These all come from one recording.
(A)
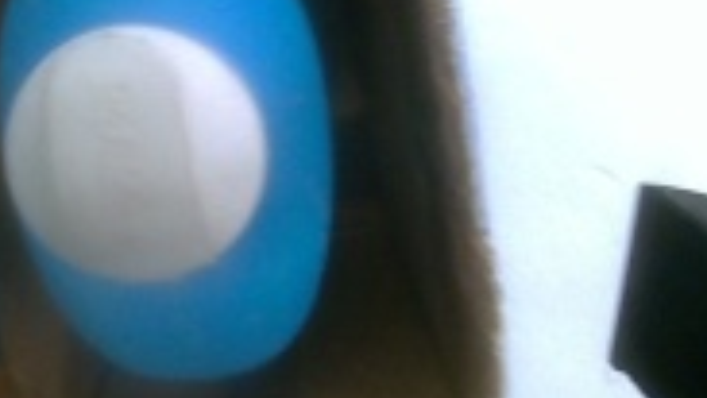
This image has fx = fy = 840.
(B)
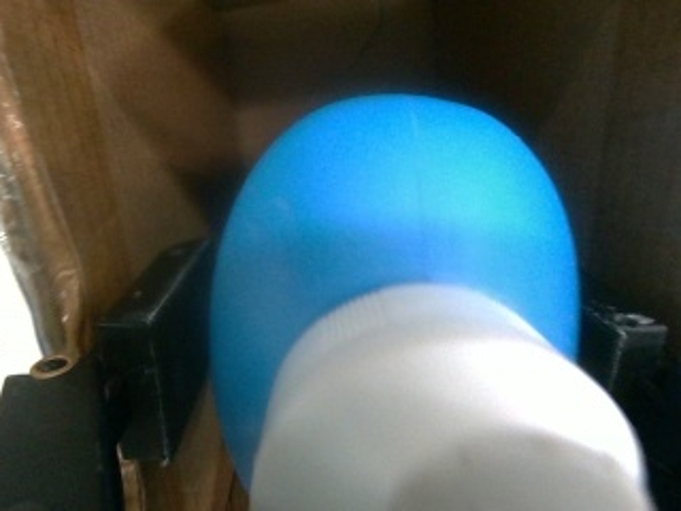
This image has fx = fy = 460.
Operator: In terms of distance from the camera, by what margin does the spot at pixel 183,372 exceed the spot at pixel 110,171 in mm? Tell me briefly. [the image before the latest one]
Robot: Looks like 47 mm.
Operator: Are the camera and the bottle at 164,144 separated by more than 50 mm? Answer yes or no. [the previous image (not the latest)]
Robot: yes
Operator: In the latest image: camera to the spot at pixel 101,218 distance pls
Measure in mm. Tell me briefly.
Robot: Estimated at 67 mm.
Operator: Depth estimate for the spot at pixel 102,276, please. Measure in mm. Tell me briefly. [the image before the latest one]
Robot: Its depth is about 107 mm.
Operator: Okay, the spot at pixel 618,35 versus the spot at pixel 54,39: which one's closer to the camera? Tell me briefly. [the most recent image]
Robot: Going with the spot at pixel 54,39.
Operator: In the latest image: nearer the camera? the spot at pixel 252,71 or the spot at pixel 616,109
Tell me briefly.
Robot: The spot at pixel 616,109, it seems.
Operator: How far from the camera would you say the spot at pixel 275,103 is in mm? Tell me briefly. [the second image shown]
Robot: Approximately 207 mm.
